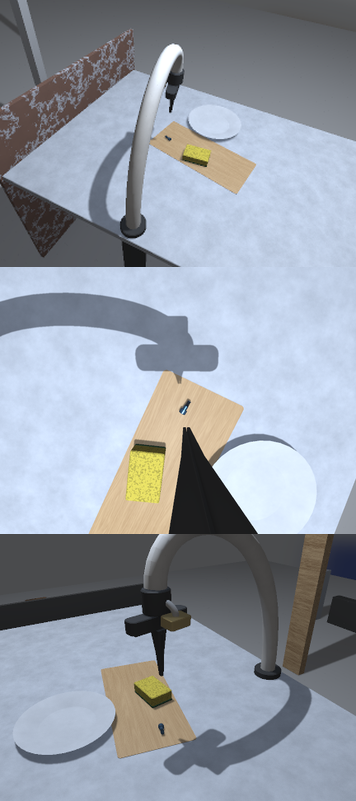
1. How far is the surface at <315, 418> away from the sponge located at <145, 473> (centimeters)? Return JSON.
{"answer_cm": 40.7}
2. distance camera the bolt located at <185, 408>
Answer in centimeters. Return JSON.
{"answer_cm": 29.1}
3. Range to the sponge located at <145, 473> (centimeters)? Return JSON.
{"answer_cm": 27.6}
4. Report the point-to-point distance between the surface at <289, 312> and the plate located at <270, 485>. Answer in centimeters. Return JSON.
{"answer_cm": 40.0}
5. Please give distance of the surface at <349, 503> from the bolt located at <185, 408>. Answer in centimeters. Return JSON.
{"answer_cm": 182.7}
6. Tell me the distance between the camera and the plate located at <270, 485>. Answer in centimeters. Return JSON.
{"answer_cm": 32.0}
